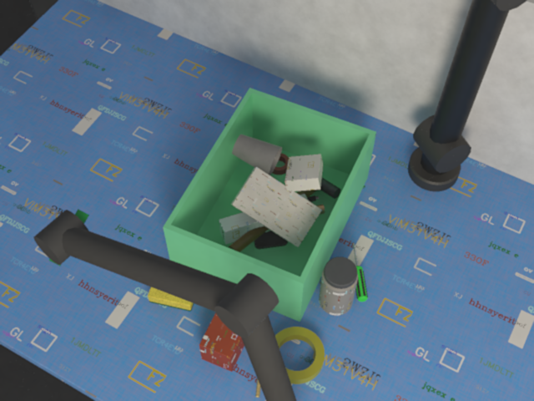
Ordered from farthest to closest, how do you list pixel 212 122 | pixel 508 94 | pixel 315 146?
pixel 212 122
pixel 315 146
pixel 508 94

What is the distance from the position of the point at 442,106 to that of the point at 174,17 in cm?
78.1

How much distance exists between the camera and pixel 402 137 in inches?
72.65

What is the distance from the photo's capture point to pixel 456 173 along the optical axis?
1744 millimetres

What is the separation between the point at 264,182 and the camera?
5.256 ft

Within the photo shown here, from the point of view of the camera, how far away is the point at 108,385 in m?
1.503

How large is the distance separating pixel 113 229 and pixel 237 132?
35.0 cm

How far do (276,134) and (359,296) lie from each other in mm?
435

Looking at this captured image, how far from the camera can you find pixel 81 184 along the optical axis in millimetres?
1767

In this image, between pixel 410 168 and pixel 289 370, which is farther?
pixel 410 168

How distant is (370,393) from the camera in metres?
1.495

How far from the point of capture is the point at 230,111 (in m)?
1.889

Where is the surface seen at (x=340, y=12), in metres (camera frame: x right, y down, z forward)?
(0.162, -0.410, 1.674)

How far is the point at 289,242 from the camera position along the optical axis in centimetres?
167.9

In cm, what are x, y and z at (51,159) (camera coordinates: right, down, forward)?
(-51.0, -9.8, 180.7)

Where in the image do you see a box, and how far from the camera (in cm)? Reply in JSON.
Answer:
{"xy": [304, 173], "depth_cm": 159.7}

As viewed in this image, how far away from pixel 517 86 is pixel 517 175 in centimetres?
27.3
